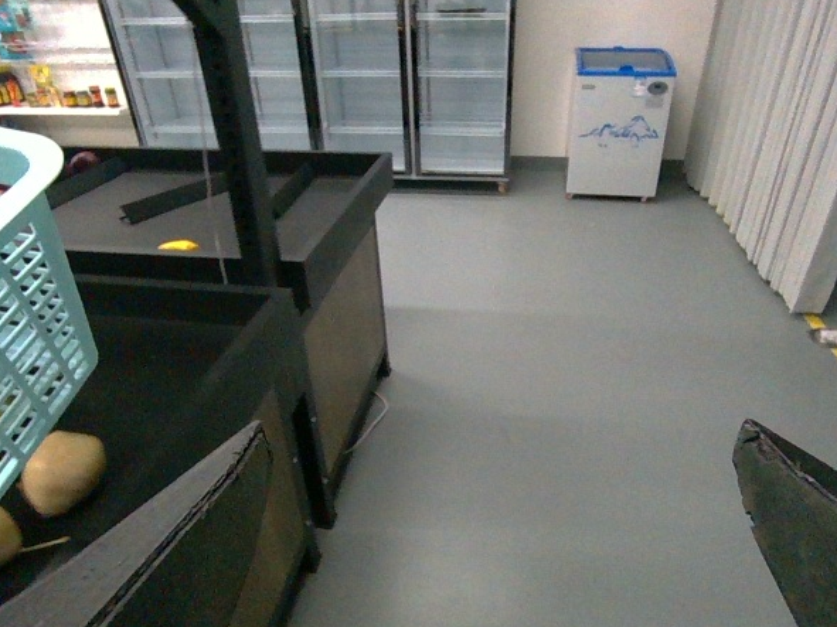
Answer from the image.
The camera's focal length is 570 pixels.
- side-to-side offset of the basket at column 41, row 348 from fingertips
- left 26.8cm
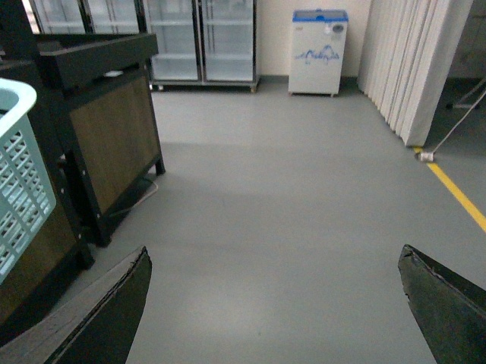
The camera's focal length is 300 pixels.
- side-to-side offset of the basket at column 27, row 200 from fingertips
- left 30.8cm
